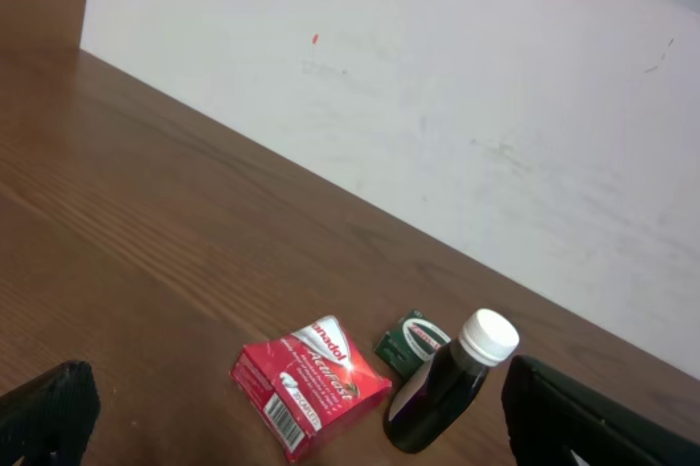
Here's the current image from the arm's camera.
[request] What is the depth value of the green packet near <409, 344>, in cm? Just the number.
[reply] 35.7
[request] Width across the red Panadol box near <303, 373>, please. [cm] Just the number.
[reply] 8.2
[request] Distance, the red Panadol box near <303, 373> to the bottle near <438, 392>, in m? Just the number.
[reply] 0.087
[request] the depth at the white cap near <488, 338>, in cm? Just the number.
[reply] 25.6
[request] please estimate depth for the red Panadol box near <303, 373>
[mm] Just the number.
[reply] 272
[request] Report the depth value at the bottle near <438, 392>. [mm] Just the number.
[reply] 274
